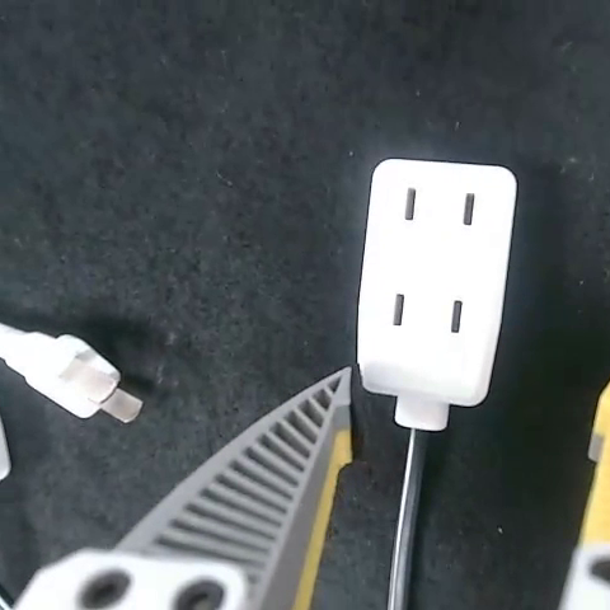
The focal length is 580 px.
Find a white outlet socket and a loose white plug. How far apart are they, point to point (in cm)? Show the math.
White outlet socket: at (437, 292), depth ≈ 11.7 cm
Loose white plug: at (83, 383), depth ≈ 14.3 cm
Gap across the image ≈ 8.8 cm
Depth gap = 14.3 - 11.7 = 2.6 cm
Total distance = √(gap across the image² + depth gap²) = √(8.8² + 2.6²) = 9.2 cm
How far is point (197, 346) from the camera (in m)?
0.155
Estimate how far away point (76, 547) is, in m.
0.163
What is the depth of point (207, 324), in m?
0.154
